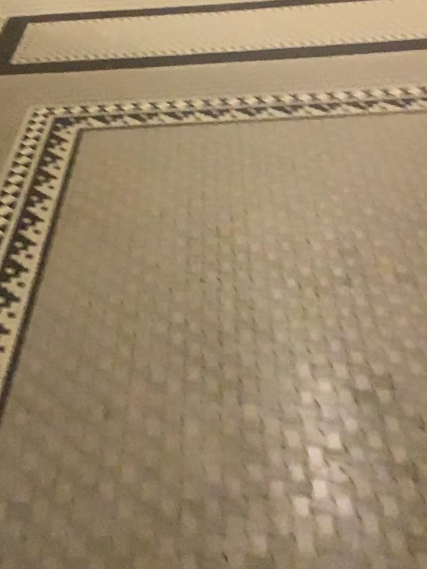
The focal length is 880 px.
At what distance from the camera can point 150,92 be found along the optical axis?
3125mm

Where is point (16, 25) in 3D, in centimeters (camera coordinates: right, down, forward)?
(-87, -115, 379)

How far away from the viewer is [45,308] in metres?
2.12

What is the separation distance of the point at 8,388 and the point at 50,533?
0.40m

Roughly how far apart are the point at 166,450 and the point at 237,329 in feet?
1.28

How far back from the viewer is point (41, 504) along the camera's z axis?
5.42 ft

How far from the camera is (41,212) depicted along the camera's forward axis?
2468 mm

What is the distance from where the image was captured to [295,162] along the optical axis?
8.69 feet

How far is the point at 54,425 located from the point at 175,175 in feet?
3.39

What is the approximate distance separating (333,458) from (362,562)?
0.75 ft

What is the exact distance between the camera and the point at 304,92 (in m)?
3.06

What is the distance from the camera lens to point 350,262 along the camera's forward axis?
223 centimetres

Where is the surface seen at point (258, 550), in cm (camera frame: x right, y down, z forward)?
(7, 45, 156)

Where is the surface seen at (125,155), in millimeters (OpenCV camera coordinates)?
(-277, -406, 2734)

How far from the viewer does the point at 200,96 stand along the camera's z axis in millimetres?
3073

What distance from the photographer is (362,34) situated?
3.49 m
